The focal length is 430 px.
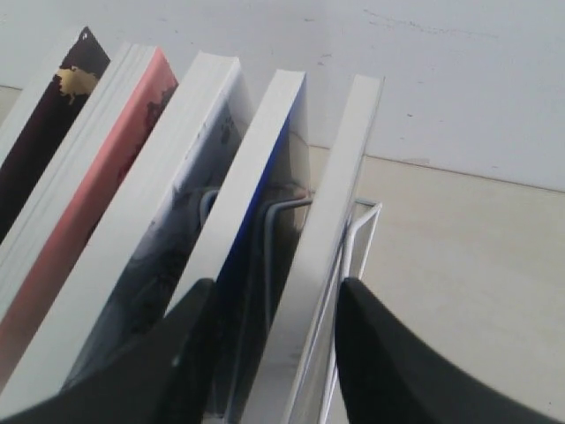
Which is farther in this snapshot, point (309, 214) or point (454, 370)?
point (309, 214)

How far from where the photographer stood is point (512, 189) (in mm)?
347

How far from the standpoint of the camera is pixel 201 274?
5.57 inches

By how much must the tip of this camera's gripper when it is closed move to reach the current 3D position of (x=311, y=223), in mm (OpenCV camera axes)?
(10, -22, 16)

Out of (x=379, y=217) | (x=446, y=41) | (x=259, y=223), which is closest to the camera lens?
(x=259, y=223)

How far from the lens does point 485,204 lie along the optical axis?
346 millimetres

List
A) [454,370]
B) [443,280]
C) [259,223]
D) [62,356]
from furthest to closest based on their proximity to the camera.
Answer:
[443,280]
[259,223]
[62,356]
[454,370]

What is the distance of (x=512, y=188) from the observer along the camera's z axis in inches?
13.68

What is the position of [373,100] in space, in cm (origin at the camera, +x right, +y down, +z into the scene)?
(3.5, -3.5, 16.2)

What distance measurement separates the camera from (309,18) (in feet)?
0.88

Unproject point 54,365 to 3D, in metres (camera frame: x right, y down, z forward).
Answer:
(-0.068, 0.052, 0.133)

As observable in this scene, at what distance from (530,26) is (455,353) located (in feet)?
0.69

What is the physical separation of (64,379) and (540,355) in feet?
0.96

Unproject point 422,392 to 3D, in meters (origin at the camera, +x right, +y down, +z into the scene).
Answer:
(0.022, 0.031, 0.068)

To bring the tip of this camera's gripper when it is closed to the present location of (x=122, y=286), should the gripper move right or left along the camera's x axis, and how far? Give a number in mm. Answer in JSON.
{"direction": "left", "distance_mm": 51}

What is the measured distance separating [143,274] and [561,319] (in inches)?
11.38

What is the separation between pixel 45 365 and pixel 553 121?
297 mm

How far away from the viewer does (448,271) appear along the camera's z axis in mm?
328

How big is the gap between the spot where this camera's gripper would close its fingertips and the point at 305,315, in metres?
0.008

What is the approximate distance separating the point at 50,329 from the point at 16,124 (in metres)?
0.10

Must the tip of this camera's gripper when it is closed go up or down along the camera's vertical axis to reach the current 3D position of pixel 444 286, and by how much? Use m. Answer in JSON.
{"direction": "down", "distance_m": 0.037}

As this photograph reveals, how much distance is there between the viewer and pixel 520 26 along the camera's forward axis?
0.22 m

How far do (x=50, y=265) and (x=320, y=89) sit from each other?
224mm

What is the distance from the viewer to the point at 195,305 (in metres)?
0.10

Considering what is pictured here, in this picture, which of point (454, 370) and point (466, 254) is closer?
point (454, 370)

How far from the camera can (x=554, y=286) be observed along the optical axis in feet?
1.02

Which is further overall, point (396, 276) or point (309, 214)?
point (396, 276)
